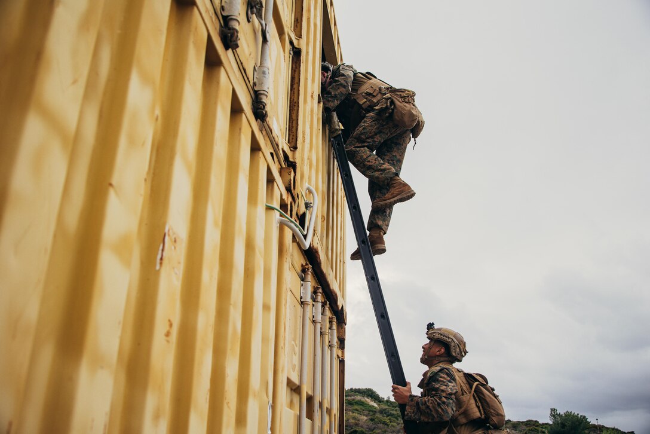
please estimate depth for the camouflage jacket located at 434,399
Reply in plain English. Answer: Relative to the camera, the camouflage jacket located at 434,399 sits at a depth of 181.9 in.
